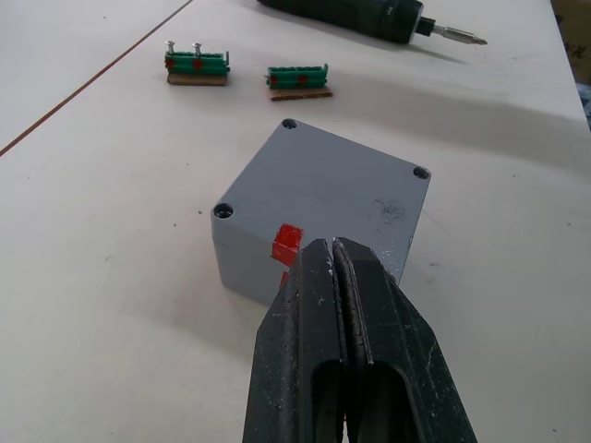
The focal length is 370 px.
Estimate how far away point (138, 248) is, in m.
0.192
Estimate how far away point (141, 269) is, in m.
0.185
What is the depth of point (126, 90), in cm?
27.1
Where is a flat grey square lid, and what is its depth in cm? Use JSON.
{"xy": [342, 190], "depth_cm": 15.6}
